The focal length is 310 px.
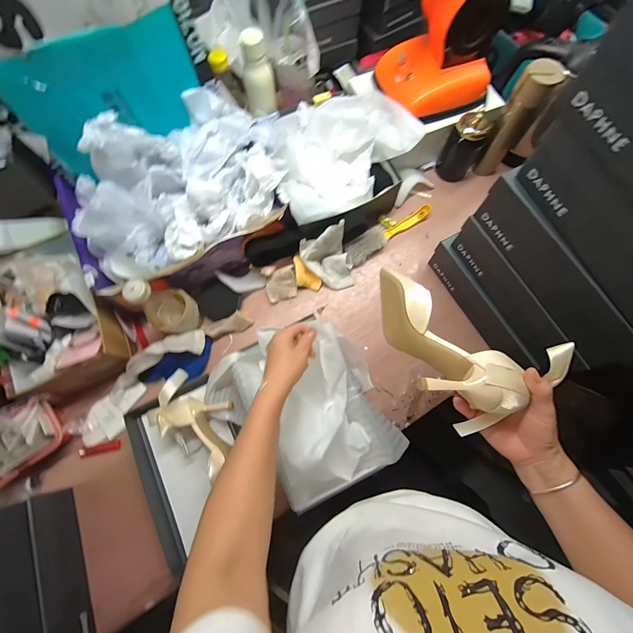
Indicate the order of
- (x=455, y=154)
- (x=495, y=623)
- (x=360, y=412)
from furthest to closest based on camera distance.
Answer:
(x=455, y=154) → (x=360, y=412) → (x=495, y=623)

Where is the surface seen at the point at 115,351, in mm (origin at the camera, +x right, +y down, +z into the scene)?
(-389, 67, 589)

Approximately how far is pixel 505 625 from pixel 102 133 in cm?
78.1

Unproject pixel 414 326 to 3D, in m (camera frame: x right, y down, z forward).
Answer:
(0.124, 0.013, 0.386)

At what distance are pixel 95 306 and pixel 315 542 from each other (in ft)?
1.841

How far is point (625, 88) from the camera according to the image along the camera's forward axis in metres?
0.272

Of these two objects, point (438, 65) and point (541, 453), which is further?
point (438, 65)

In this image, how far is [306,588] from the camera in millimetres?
384

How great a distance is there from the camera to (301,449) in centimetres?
45.6

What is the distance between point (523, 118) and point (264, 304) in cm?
68.4

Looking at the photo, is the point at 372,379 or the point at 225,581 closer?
the point at 225,581

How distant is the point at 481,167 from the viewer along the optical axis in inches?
29.98

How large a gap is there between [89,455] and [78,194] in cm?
54.2

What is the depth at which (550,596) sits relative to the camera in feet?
0.705

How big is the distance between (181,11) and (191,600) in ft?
2.570

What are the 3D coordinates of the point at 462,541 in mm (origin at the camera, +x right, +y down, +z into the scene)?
(144, 222, 301)

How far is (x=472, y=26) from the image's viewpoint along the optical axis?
55.5 centimetres

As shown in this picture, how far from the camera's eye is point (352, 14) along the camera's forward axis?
0.732m

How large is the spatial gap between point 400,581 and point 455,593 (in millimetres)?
40

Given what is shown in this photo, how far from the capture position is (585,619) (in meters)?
0.198

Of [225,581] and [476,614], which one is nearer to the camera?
[476,614]

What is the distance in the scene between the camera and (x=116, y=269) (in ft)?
1.995

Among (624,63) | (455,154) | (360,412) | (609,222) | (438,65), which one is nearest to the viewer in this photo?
(624,63)
